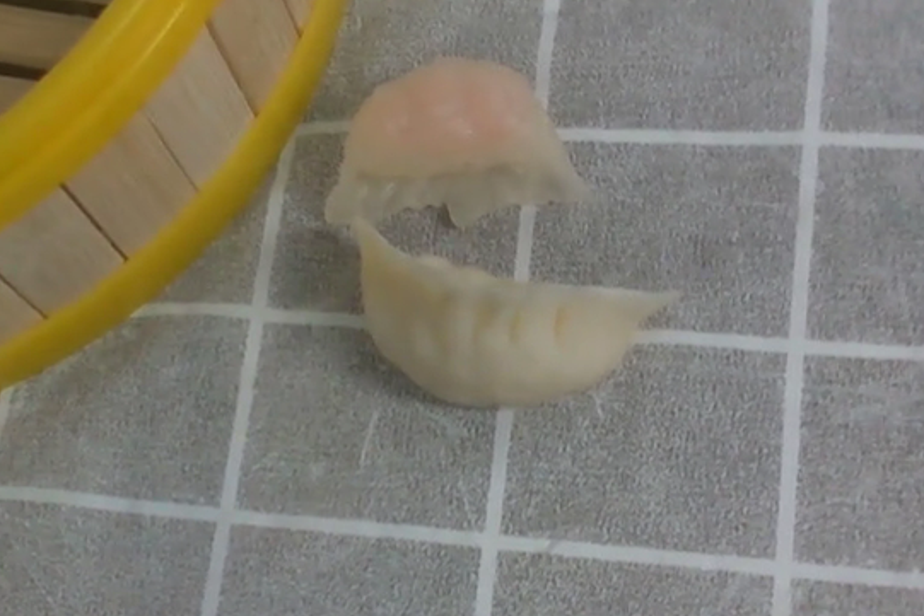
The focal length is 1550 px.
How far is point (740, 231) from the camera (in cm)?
27.8
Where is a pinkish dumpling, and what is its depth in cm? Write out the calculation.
Position in the image: (456, 145)
Opposite edges: (340, 168), (550, 121)
Size in pixels = √((550 - 340)² + (168 - 121)²) = 215 px
Actual size ≈ 3.9 cm
Distance = focal length × actual size / size in pixels = 1550 × 3.9 / 215 = 28.1 cm
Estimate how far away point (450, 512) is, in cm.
27.4
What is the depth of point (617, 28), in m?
0.297
